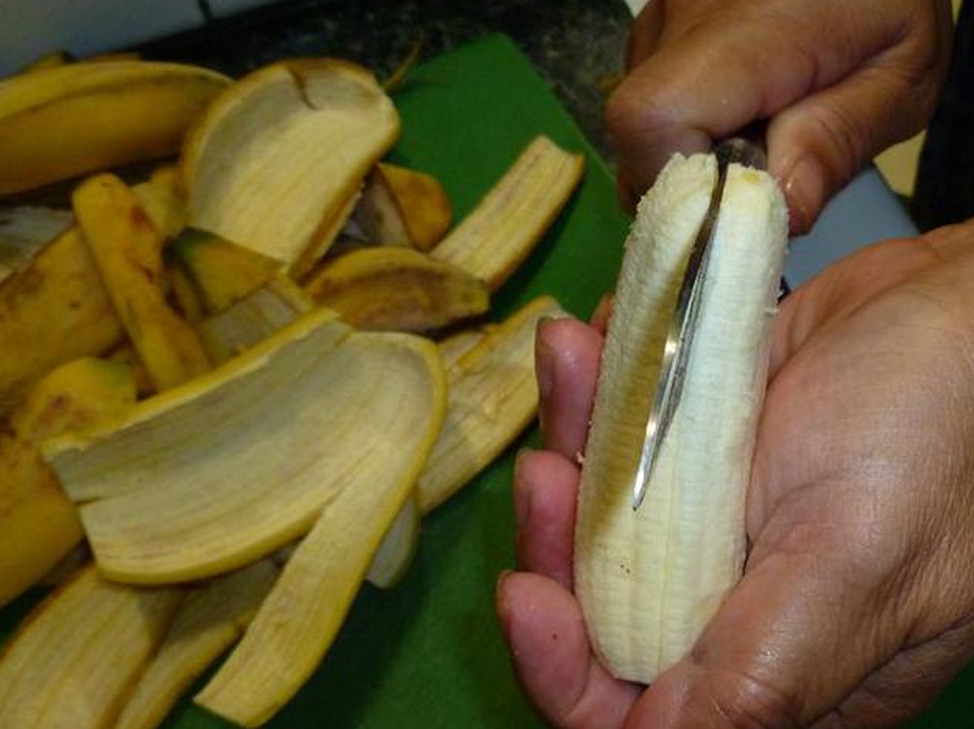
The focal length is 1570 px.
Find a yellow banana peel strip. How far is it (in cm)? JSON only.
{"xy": [335, 542], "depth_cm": 41.9}
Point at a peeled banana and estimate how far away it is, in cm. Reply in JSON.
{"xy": [705, 435], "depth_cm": 35.4}
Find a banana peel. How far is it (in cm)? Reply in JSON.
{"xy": [232, 454], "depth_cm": 41.8}
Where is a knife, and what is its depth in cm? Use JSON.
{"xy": [688, 315], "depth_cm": 32.8}
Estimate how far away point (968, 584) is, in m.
0.35
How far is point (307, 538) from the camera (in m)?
0.42
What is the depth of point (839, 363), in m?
0.36
